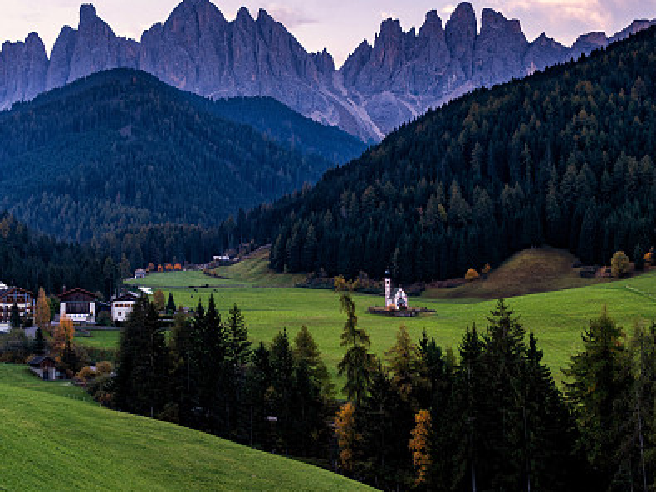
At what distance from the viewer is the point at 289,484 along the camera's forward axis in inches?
1784

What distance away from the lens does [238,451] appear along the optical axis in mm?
52361

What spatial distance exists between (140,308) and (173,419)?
44.5ft

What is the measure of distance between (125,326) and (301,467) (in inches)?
1401

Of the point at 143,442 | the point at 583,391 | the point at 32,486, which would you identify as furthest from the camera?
the point at 583,391

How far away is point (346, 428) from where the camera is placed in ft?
226

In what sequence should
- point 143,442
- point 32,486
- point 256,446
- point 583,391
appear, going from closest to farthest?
point 32,486, point 143,442, point 583,391, point 256,446

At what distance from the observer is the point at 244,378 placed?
76.3m

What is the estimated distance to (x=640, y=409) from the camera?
178ft

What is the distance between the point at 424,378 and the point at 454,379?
5944 millimetres

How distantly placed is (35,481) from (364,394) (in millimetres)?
43319

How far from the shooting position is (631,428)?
55305mm

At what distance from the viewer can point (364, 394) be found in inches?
2723

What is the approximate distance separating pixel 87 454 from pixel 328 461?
38723mm

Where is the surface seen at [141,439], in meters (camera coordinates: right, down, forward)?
(-13.87, 14.23, 48.16)

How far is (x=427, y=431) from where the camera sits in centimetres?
6421

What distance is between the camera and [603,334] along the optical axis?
192ft

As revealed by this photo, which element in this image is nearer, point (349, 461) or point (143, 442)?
point (143, 442)

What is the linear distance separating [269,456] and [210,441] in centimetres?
518

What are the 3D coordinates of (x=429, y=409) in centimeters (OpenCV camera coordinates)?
(966, 1595, 6622)

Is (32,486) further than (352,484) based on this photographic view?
No

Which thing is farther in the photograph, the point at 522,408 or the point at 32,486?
the point at 522,408

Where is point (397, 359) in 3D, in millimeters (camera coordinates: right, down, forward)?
(7048, 11869, 70128)
